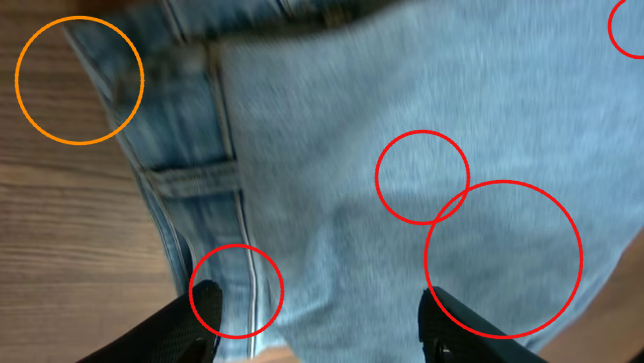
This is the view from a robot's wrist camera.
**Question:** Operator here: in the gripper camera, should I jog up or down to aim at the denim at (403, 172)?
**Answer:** I'd say up.

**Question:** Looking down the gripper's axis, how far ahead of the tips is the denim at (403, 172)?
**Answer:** Close to 2.6 inches.

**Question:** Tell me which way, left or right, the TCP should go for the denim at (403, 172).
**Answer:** The denim at (403, 172)? right.

